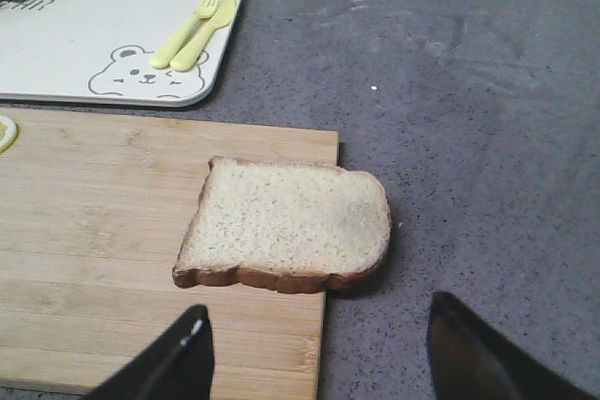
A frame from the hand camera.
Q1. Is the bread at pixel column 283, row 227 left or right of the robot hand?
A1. left

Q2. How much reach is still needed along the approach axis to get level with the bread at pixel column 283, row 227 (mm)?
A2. about 206 mm

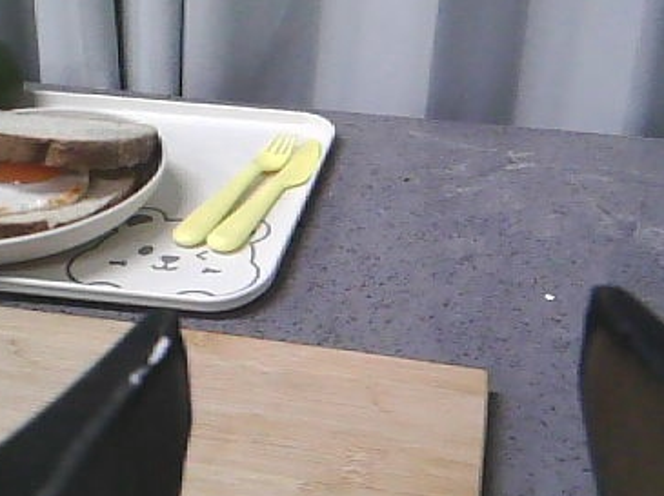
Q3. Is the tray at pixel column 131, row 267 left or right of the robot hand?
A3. left

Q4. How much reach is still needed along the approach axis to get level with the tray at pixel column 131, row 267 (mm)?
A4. about 371 mm

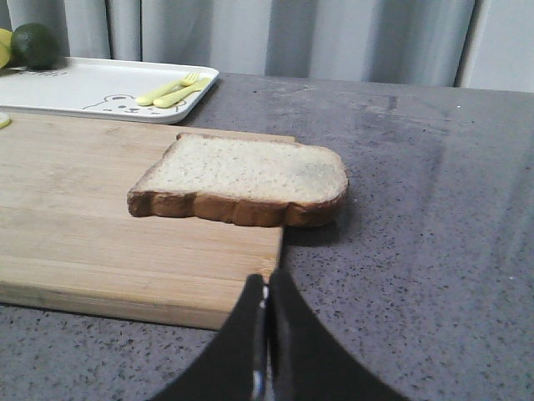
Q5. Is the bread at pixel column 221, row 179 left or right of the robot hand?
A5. left

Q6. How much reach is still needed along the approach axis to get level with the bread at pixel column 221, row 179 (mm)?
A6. about 162 mm

